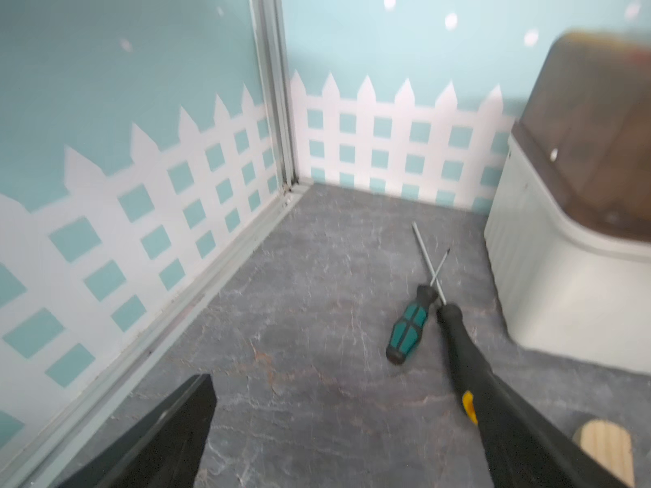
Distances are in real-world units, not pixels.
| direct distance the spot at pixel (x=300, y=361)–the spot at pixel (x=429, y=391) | 4.4 in |
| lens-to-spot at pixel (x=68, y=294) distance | 10.2 in |
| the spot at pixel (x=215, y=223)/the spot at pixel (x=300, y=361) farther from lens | the spot at pixel (x=215, y=223) |
